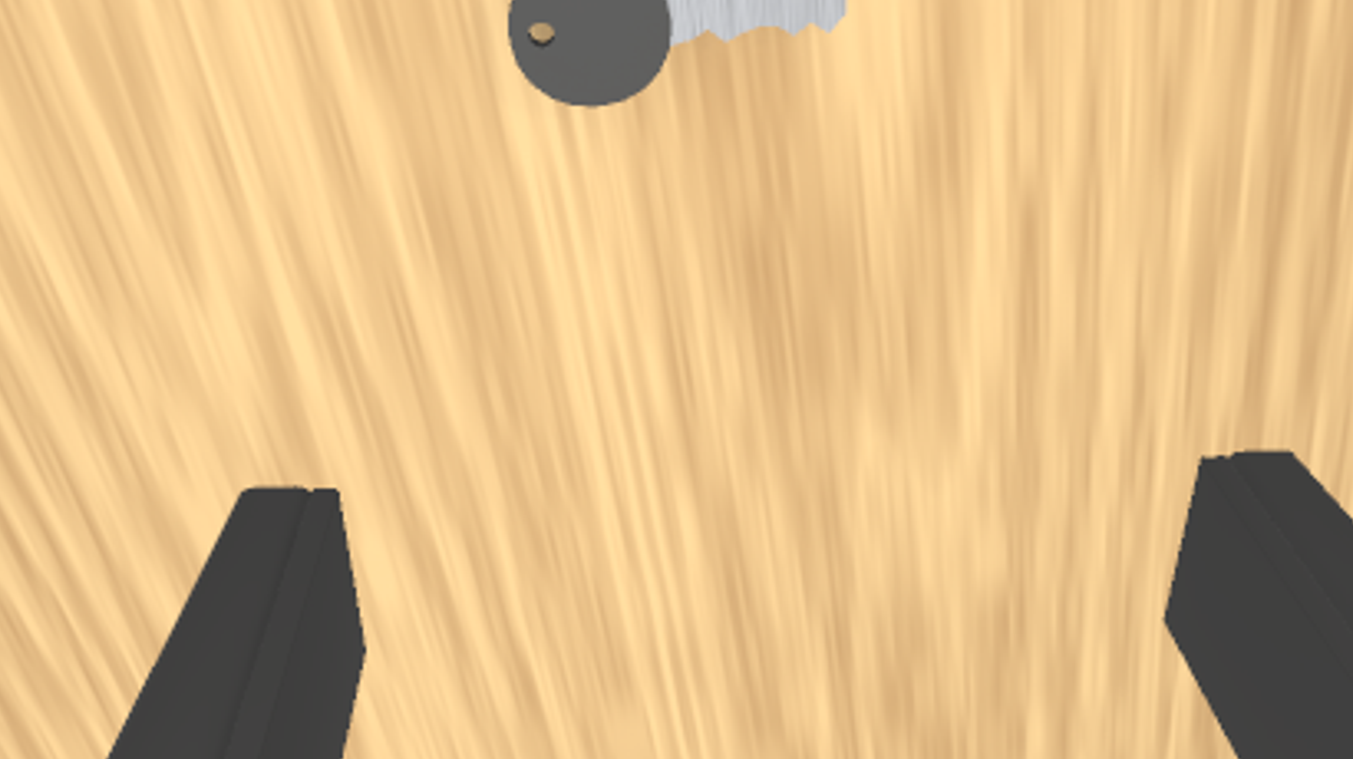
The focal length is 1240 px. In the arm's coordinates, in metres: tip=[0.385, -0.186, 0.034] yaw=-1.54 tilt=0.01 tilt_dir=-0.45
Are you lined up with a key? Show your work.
Key: at (638, 21)
Where the gripper would land: (679, 45)
Gap right in the image ≈ -0.007 m
Gap up in the image ≈ 0.005 m
Image right, in the arm's axes = (cos(yaw), sin(yaw)) = (cos(-1.54), sin(-1.54)) = (0.031, -1.000)
Image up, in the arm's axes = (-sin(yaw), cos(yaw)) = (1.000, 0.031)
Move = gap right × image right + gap up × image up = -0.007 × (0.031, -1.000) + 0.005 × (1.000, 0.031) = (0.005, 0.007) m
New position = tip + move = (0.385, -0.186) + (0.005, 0.007) = (0.390, -0.179) m
Distance to move = √(0.005² + 0.007²) = 0.009 m
Lined up (within 0.02 m)? 0.009 < 0.02, so yes
